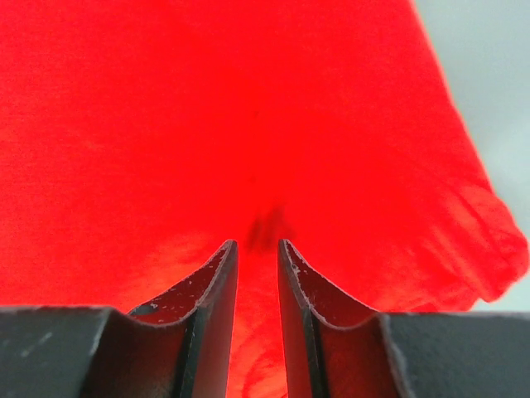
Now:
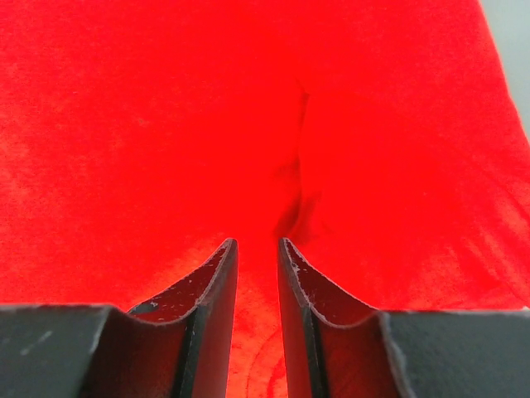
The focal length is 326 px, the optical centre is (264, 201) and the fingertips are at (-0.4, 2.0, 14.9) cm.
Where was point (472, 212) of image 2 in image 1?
[425, 214]
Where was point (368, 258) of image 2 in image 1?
[330, 262]
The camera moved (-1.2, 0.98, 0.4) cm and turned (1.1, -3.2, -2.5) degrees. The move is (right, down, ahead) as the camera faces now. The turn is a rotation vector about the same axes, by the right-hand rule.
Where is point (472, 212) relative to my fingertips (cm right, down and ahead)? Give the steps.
Same point in image 1: (425, 214)
Lens distortion: small
Corrected for the turn = (425, 214) rotated by (-1.1, 3.2, 2.5) degrees = (448, 228)
Parallax in x = 448 − 472 = -24 px
Pixels from centre = 448 − 264 = 184 px
Depth = (focal length × move right − pixels from centre × move ahead) ÷ parallax = (326 × (-1.2) − 184 × 0.4) ÷ (-24) = (-391.2 − 73.6) ÷ (-24) = -464.8 ÷ (-24) = 19.4 cm
Right of the camera = (x − centre x) × depth ÷ focal length = (472 − 264) × 19.4 ÷ 326 = 12.4 cm
Down from the camera = (y − centre y) × depth ÷ focal length = (212 − 201) × 19.4 ÷ 326 = 0.7 cm
From the fingertips = (right, down, depth) − fingertips = (12.4, 0.7, 19.4) − (-0.4, 2.0, 14.9) = (12.8, -1.3, 4.5) cm
Between the fingers? no
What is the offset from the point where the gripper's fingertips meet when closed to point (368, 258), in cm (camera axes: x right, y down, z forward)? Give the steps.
Same point in image 1: (330, 262)
Lens distortion: small
Corrected for the turn = (330, 262) rotated by (-1.1, 3.2, 2.5) degrees = (347, 273)
Parallax in x = 347 − 368 = -21 px
Pixels from centre = 347 − 264 = 83 px
Depth = (focal length × move right − pixels from centre × move ahead) ÷ parallax = (326 × (-1.2) − 83 × 0.4) ÷ (-21) = (-391.2 − 33.2) ÷ (-21) = -424.4 ÷ (-21) = 20.2 cm
Right of the camera = (x − centre x) × depth ÷ focal length = (368 − 264) × 20.2 ÷ 326 = 6.4 cm
Down from the camera = (y − centre y) × depth ÷ focal length = (258 − 201) × 20.2 ÷ 326 = 3.5 cm
From the fingertips = (right, down, depth) − fingertips = (6.4, 3.5, 20.2) − (-0.4, 2.0, 14.9) = (6.8, 1.5, 5.3) cm
Between the fingers? no
